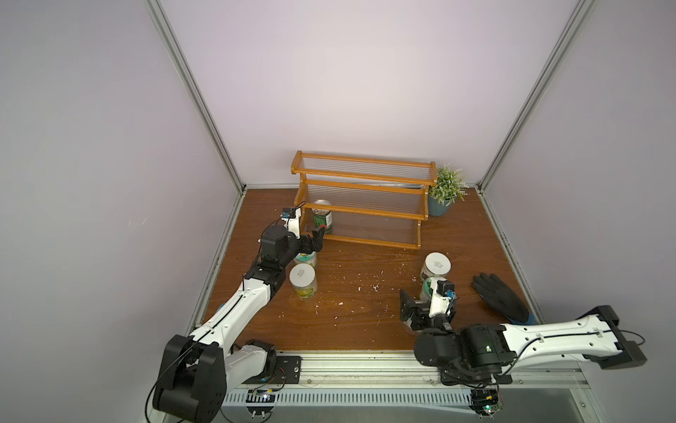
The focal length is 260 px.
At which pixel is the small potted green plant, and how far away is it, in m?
(450, 188), 0.981 m
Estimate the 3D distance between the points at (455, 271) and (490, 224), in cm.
32.6
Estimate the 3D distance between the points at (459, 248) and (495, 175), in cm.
42.0
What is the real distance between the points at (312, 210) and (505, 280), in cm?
74.8
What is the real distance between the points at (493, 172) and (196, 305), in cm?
134.1
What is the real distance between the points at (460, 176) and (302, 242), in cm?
66.7
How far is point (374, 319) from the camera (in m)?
0.846
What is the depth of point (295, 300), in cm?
88.7
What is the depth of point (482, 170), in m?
1.194
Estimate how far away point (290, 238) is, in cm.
73.5
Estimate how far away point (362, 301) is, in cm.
88.0
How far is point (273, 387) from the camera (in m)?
0.731
